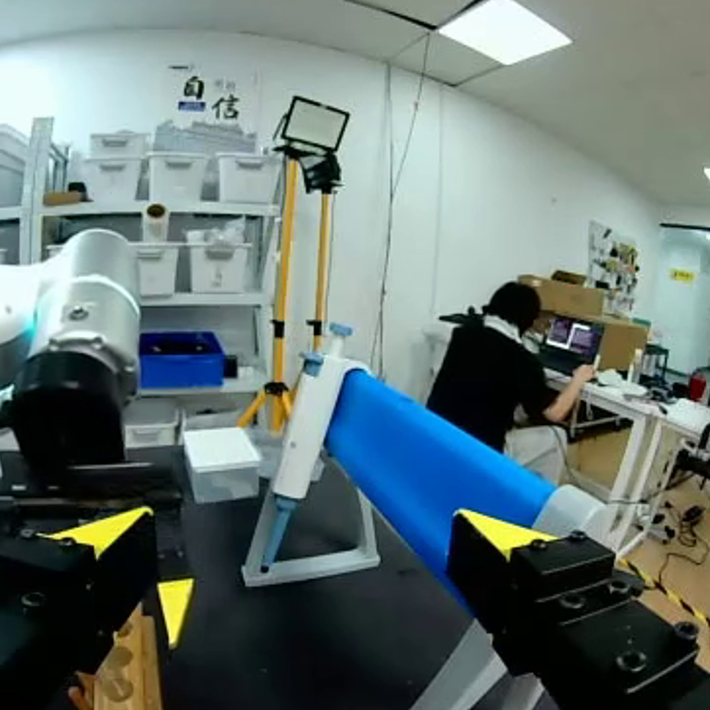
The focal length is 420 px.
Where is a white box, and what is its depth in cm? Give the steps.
Position in the image: (222, 459)
Endpoints: (188, 468), (260, 459)
Size in the image = √((260 - 188)² + (468 - 459)²) = 73 px
Actual size ≈ 10.6 cm
Depth = focal length · actual size / size in the image = 420 · 10.6 / 73 = 61.0 cm
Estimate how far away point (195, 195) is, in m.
1.71
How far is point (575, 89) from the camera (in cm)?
197.2
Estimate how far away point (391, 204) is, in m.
2.55
